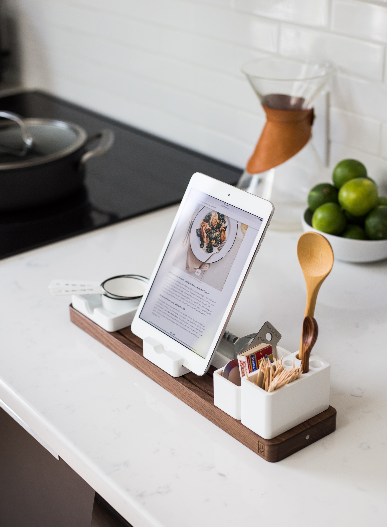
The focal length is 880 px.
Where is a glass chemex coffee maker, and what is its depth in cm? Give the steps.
Position in the image: (286, 137)
Opposite edges: (281, 229), (288, 59)
Size in the image = √((288 - 281)² + (229 - 59)²) = 170 px
Real size ≈ 25.1 cm
Depth = focal length · real size / size in the image = 880 · 25.1 / 170 = 129.9 cm
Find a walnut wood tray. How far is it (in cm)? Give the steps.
Position in the image: (205, 396)
Opposite edges: (69, 315), (304, 446)
Size in the image = √((304 - 69)² + (446 - 315)²) = 269 px
Real size ≈ 27.5 cm
Depth = focal length · real size / size in the image = 880 · 27.5 / 269 = 90.0 cm
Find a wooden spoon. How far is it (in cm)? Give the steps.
Position in the image: (313, 267)
Opposite edges: (301, 358), (317, 233)
Size in the image = √((317 - 301)² + (358 - 233)²) = 126 px
Real size ≈ 12.7 cm
Depth = focal length · real size / size in the image = 880 · 12.7 / 126 = 88.7 cm
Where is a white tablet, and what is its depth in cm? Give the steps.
Position in the image: (203, 269)
Opposite edges: (171, 349), (233, 186)
Size in the image = √((233 - 171)² + (349 - 186)²) = 174 px
Real size ≈ 18.5 cm
Depth = focal length · real size / size in the image = 880 · 18.5 / 174 = 93.6 cm
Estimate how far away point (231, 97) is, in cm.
151.5
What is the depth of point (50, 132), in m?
1.46
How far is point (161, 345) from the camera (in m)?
0.95
